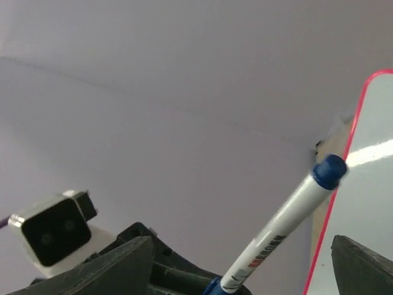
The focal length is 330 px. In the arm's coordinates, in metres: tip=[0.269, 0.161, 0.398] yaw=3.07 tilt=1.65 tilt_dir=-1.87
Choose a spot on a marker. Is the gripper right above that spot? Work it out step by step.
Marker: at (281, 228)
Spot straight below the gripper: (250, 248)
Error right in the picture ≈ 0.022 m
Error up in the picture ≈ -0.009 m (as if seen from straight overhead; perspective puts the point's pixel above the landing spot)
Picture right, in the arm's axes = (cos(yaw), sin(yaw)) = (cos(3.07), sin(3.07)) = (-0.997, 0.072)
Picture up, in the arm's axes = (-sin(yaw), cos(yaw)) = (-0.072, -0.997)
Move = error right * picture right + error up * picture up = 0.022 * (-0.997, 0.072) + (-0.009) * (-0.072, -0.997) = (-0.021, 0.011) m
New position = tip + move = (0.269, 0.161) + (-0.021, 0.011) = (0.248, 0.172) m
Distance to move = sqrt((-0.021)^2 + 0.011^2) = 0.024 m
Lined up (within 0.02 m)? 0.024 >= 0.02, so no
